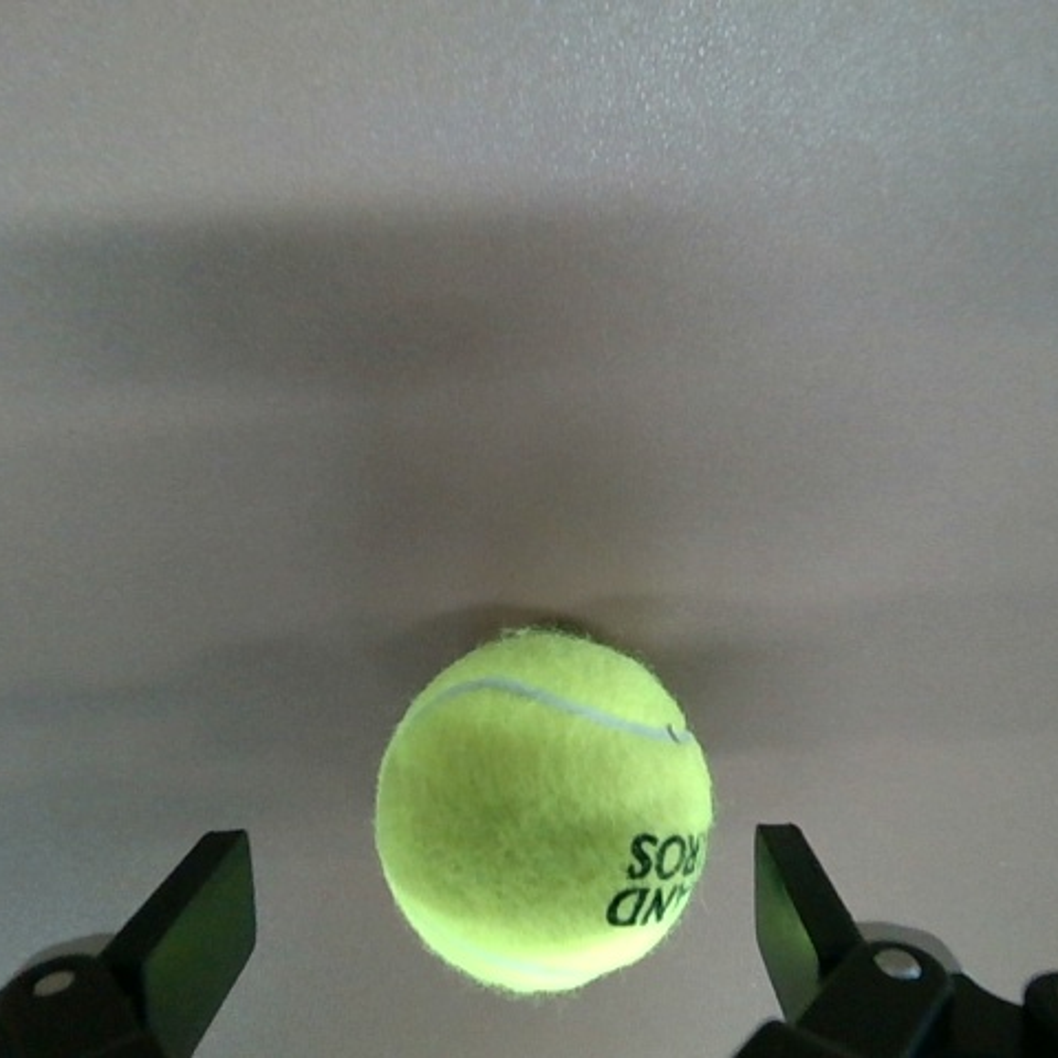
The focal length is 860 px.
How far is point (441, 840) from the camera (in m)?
0.153
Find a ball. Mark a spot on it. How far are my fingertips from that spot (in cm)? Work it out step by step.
Where the fingertips would meet: at (504, 843), depth ≈ 16.4 cm
Ball: at (543, 805), depth ≈ 14.9 cm
Forward = object depth − fingertip depth = 14.9 − 16.4 = -1.5 cm
Right of the fingertips ≈ 0.8 cm
Down from the fingertips ≈ -1.2 cm
Straight-line distance = √(forward² + right² + down²) = √((-1.5)² + 0.8² + (-1.2)²) = 2.1 cm
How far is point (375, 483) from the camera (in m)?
0.181
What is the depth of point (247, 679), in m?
0.199
